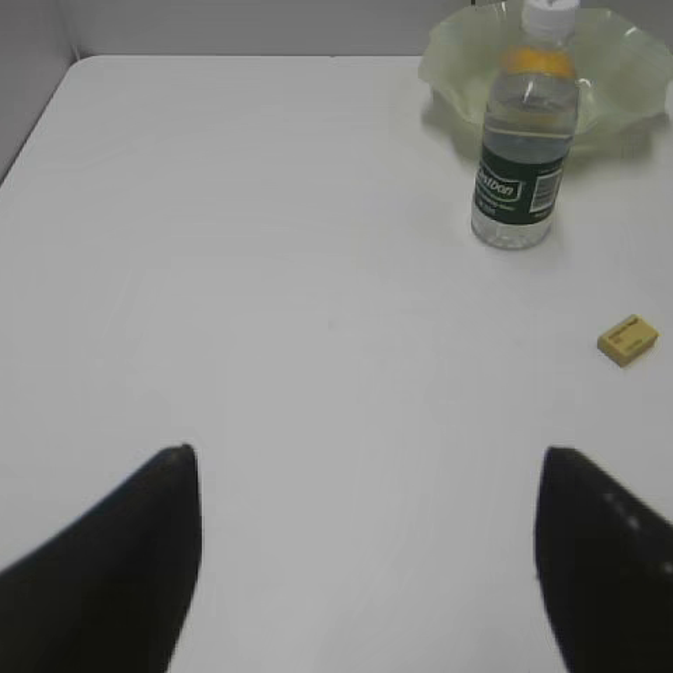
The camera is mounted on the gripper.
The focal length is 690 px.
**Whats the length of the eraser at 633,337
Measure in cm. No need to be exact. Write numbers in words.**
three centimetres

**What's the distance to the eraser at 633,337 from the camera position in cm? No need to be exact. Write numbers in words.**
forty-three centimetres

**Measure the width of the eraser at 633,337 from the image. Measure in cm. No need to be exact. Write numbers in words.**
two centimetres

